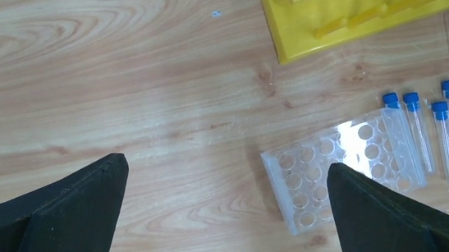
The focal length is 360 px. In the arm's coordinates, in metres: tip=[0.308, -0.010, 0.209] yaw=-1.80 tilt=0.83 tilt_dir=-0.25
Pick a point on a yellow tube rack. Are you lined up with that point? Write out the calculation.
Yellow tube rack: pixel (328, 12)
Spot straight below the gripper: (222, 130)
Error right in the picture ≈ 0.095 m
Error up in the picture ≈ 0.112 m
Picture right, in the arm's axes = (cos(yaw), sin(yaw)) = (cos(-1.80), sin(-1.80)) = (-0.227, -0.974)
Picture up, in the arm's axes = (-sin(yaw), cos(yaw)) = (0.974, -0.227)
Move = error right × picture right + error up × picture up = 0.095 × (-0.227, -0.974) + 0.112 × (0.974, -0.227) = (0.088, -0.118) m
Target = tip + move = (0.308, -0.010) + (0.088, -0.118) = (0.396, -0.128) m
Length of the move = √(0.088² + (-0.118)²) = 0.147 m
Lined up (within 0.02 m)? 0.147 ≥ 0.02, so no
